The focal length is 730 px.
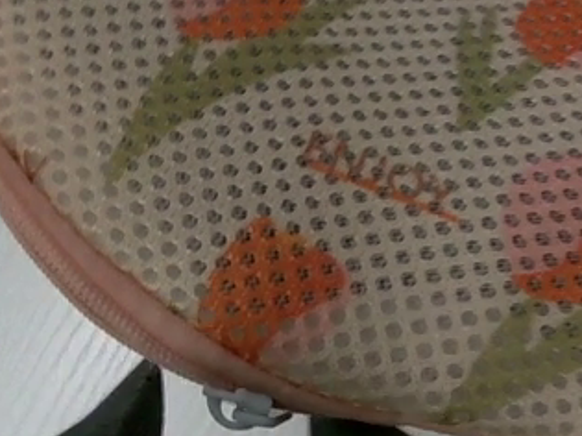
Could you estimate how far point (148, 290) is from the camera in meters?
0.106

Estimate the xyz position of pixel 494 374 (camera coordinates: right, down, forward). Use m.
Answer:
(0.029, 0.023, 0.105)

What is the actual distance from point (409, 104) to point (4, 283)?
0.166m

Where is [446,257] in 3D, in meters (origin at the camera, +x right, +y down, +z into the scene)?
(0.023, 0.006, 0.112)

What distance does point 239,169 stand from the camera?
4.47 inches

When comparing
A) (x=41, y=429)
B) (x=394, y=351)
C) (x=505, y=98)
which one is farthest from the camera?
(x=41, y=429)

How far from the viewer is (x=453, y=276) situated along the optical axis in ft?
0.367

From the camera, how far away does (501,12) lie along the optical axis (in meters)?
0.140

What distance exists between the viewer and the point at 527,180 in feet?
0.391

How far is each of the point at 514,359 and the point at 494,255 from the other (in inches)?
0.64

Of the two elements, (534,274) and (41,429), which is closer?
(534,274)

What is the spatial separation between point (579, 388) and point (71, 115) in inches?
3.41

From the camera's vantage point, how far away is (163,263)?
107 millimetres

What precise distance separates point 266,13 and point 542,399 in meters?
0.076

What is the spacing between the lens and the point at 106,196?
0.358 feet

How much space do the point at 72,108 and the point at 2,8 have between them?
0.070 ft

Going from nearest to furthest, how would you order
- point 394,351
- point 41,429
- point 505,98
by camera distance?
1. point 394,351
2. point 505,98
3. point 41,429

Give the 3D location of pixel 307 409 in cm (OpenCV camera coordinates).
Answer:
(0.2, 2.9, 10.7)

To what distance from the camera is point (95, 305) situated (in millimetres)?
109

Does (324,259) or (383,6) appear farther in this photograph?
(383,6)

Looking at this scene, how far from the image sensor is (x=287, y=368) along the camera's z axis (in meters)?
0.105

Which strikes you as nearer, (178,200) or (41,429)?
(178,200)

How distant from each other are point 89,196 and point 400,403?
0.182 ft
